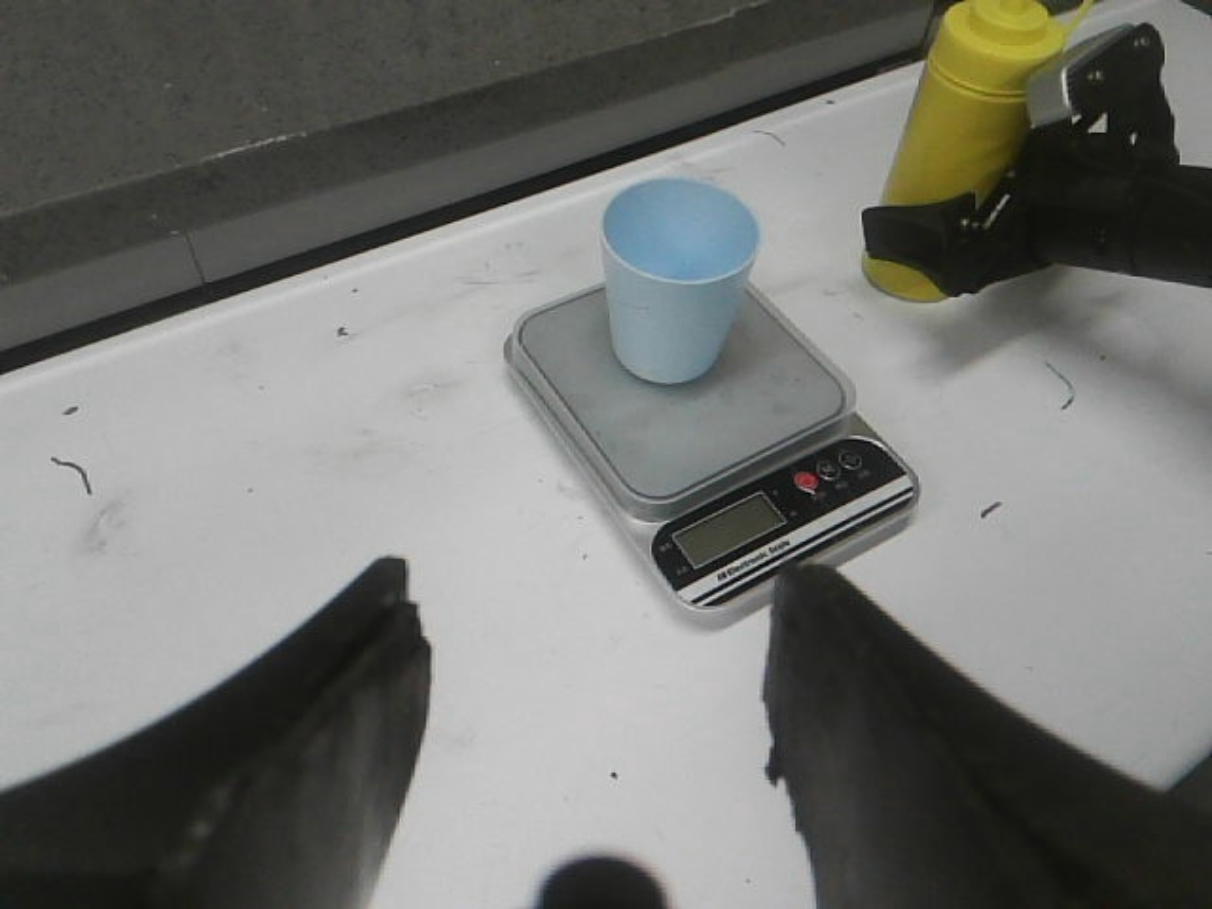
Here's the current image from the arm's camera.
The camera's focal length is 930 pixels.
1. Next: overall length of the cup. Round it.
10 cm.
2. Teleop here, how wide is the cup so I can set the jaws? Round it.
6 cm.
3. What's the range from the camera to the cup? Round it.
47 cm.
